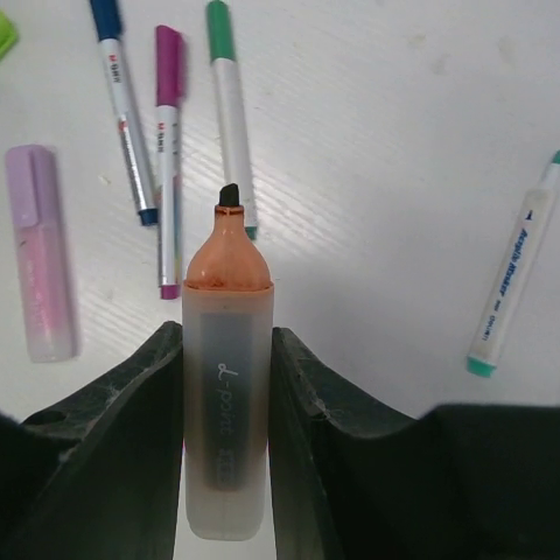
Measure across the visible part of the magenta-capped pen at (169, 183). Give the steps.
Physical size ≈ 13.8 cm
Endpoints: (169, 28), (169, 299)
Size in the image = 299 - 28 = 271 px
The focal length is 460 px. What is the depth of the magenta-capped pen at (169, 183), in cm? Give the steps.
Distance = focal length × physical size / size in the image = 460 × 13.8 / 271 = 23.4 cm
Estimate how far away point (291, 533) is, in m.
0.082
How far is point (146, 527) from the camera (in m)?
0.076
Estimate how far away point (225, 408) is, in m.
0.119
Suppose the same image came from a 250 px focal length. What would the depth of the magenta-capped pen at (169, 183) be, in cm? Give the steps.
Distance = focal length × physical size / size in the image = 250 × 13.8 / 271 = 12.7 cm
